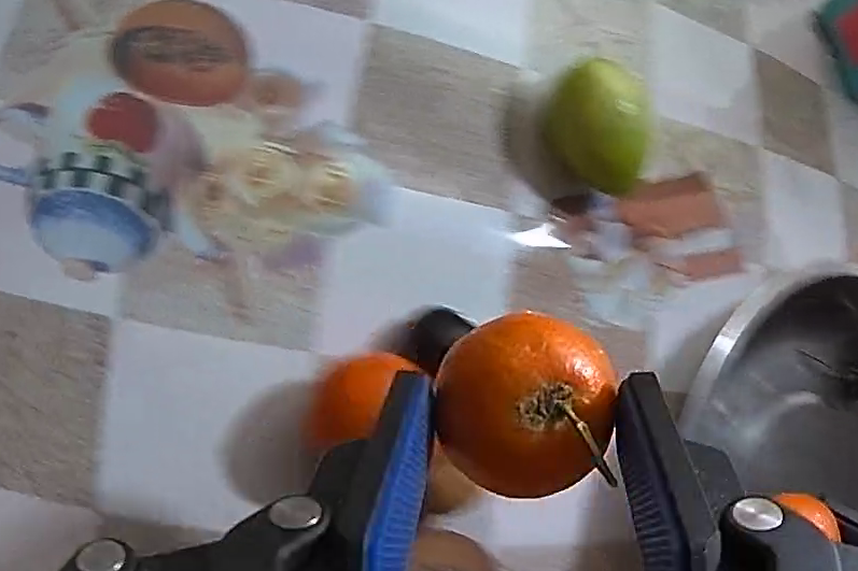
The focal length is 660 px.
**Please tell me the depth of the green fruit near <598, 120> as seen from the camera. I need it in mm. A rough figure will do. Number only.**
240

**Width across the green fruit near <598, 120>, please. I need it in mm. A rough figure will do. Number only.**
41

